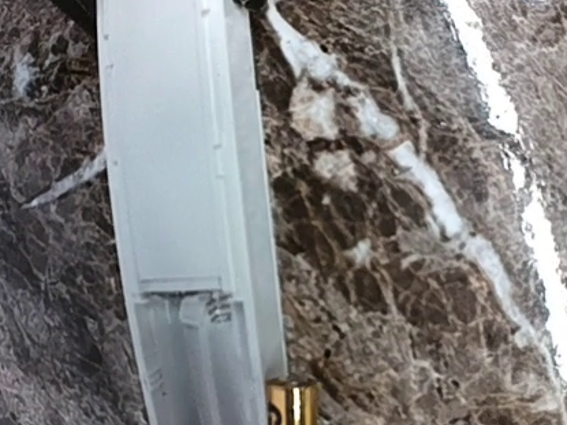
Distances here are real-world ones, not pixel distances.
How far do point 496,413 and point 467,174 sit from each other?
0.061 metres

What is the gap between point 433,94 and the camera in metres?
0.101

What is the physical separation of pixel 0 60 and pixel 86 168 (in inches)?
1.88

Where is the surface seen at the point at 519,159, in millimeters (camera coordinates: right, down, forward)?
(54, -13, 98)

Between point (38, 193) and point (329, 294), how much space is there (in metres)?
0.084

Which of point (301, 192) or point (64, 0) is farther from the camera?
point (301, 192)

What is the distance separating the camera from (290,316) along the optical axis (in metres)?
0.111

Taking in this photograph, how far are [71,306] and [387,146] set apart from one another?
0.309 feet

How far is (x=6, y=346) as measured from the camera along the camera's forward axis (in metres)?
0.127

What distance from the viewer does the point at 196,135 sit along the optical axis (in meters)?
0.086

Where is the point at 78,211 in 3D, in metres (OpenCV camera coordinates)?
(-0.055, -0.001, 0.118)

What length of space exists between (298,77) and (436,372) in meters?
0.078

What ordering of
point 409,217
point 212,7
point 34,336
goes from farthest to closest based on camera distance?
point 34,336, point 409,217, point 212,7

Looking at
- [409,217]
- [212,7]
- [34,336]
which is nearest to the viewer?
[212,7]

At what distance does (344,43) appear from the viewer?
103 millimetres

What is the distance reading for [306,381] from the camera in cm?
8.8

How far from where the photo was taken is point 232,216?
87mm

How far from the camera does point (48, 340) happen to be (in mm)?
124

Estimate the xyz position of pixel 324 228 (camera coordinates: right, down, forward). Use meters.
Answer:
(0.009, 0.004, 0.108)

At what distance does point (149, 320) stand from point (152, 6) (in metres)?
0.064

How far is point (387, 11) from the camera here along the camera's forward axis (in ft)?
0.330

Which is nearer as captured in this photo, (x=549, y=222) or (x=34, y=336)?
(x=549, y=222)

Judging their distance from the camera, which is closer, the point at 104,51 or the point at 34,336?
the point at 104,51
